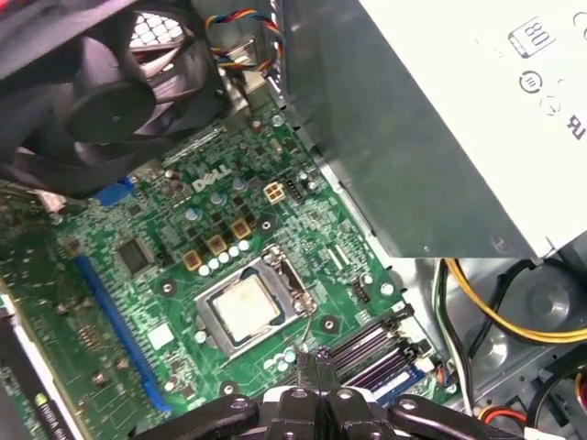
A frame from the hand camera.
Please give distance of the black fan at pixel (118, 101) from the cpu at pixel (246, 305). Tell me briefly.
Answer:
Just about 13.9cm.
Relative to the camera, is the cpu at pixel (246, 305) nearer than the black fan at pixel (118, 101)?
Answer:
No
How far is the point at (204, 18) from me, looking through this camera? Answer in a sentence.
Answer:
It's about 16.7cm away.
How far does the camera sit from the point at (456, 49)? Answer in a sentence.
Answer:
I'd say 10.0cm.
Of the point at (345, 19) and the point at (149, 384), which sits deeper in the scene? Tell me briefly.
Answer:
Probably the point at (149, 384).
